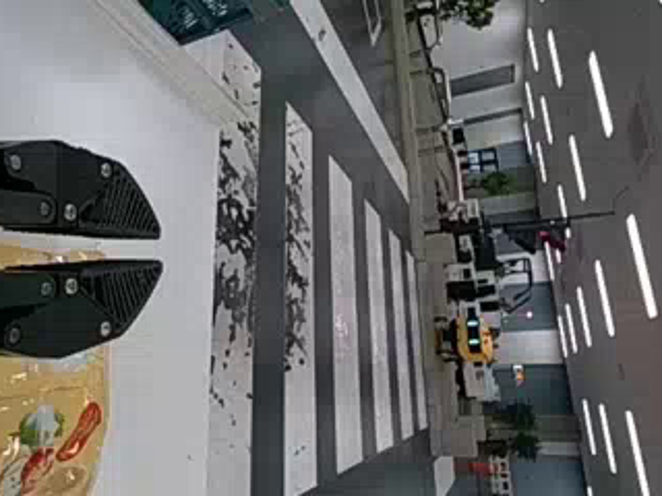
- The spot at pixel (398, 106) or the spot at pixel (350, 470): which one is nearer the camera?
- the spot at pixel (350, 470)
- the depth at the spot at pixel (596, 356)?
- 862 cm
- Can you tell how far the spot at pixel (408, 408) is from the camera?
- 490 cm
